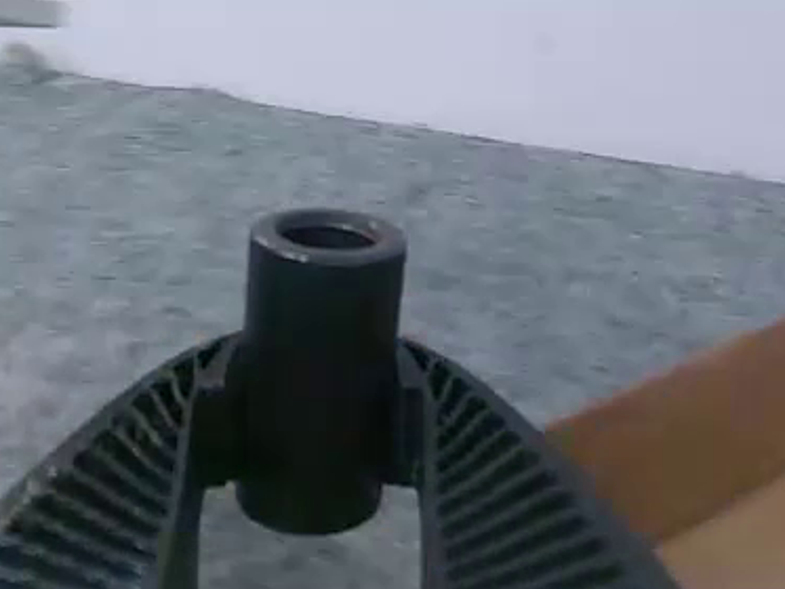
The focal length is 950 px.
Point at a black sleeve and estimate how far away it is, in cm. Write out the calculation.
Position in the image: (318, 362)
Opposite edges: (233, 356), (399, 386)
Size in pixels = √((399 - 233)² + (386 - 356)²) = 169 px
Actual size ≈ 2.2 cm
Depth = focal length · actual size / size in pixels = 950 · 2.2 / 169 = 12.4 cm
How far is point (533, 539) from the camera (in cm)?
8.9
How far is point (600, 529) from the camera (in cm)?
8.9
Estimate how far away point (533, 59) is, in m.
0.515
